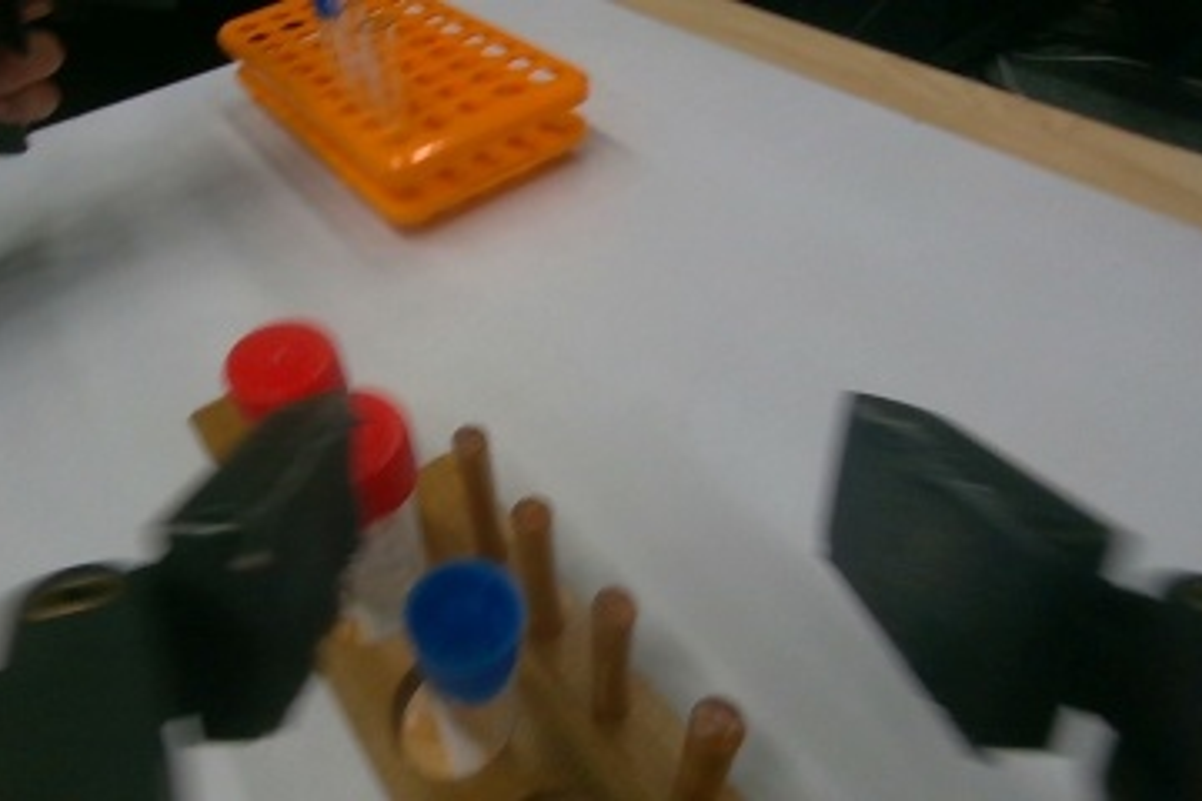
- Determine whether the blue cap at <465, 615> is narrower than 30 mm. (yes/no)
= Yes.
